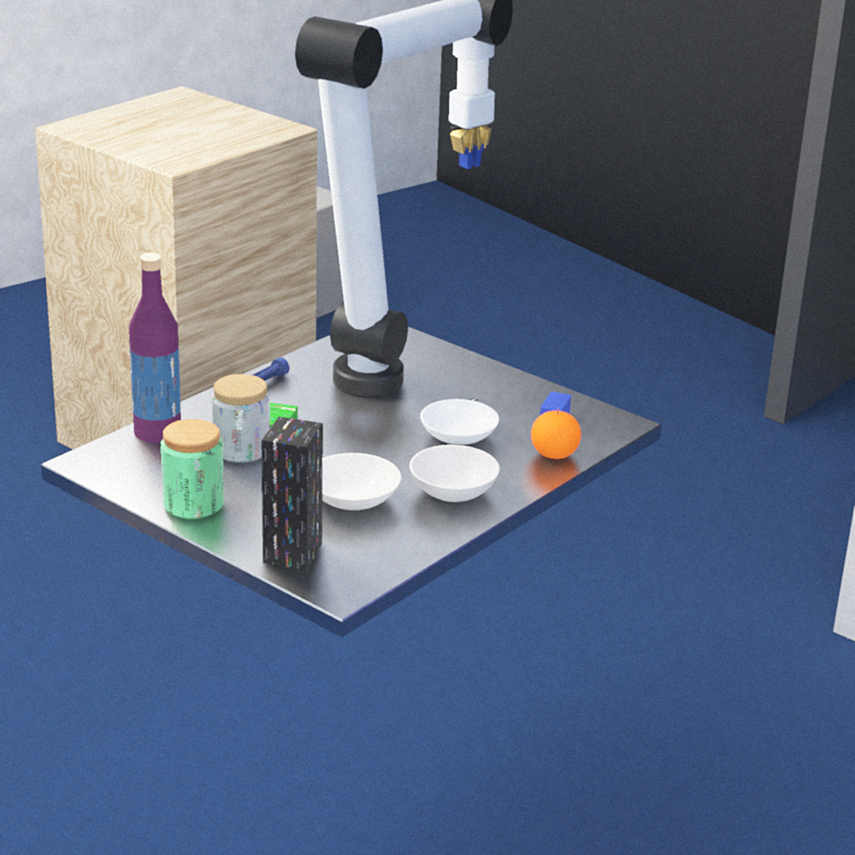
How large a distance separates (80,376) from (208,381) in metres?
0.374

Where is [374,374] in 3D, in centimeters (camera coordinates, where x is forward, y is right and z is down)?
(298.4, -8.8, -8.9)

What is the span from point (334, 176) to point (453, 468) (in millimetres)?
491

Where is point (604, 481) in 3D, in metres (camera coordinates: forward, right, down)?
(4.468, 0.442, 0.136)

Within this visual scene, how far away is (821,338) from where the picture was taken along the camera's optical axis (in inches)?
188.08

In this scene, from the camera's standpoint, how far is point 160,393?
2.781 m

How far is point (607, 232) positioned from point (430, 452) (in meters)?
3.109

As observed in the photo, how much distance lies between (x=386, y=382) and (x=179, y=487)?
511mm

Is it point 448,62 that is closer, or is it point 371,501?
point 371,501

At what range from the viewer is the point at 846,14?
4267 millimetres

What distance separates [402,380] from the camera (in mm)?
3014

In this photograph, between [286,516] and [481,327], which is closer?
[286,516]

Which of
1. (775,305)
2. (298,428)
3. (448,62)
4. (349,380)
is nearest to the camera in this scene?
(298,428)

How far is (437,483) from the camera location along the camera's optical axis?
2.728m

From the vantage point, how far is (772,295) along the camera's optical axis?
524.2cm

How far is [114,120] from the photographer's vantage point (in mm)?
4220

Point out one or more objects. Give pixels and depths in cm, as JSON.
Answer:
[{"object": "jar", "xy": [192, 468], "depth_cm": 257.2}]

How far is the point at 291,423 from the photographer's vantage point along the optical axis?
2.470 metres
